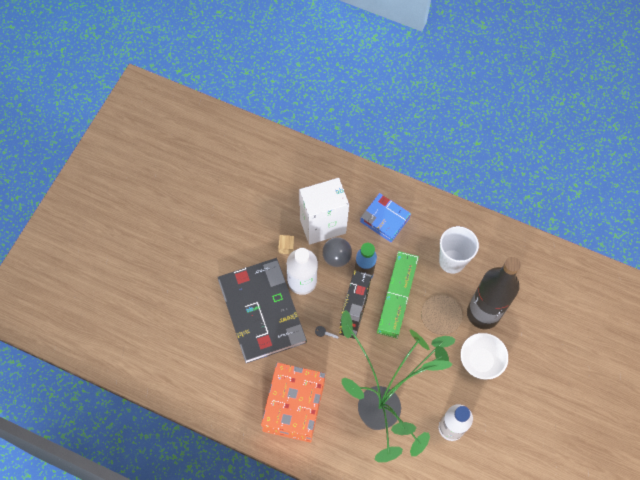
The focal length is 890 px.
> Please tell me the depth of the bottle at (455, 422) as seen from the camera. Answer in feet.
About 5.7 ft.
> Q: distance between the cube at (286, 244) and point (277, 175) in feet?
About 0.6 ft.
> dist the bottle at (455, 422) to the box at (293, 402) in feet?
About 1.1 ft.
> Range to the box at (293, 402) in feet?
About 5.9 ft.
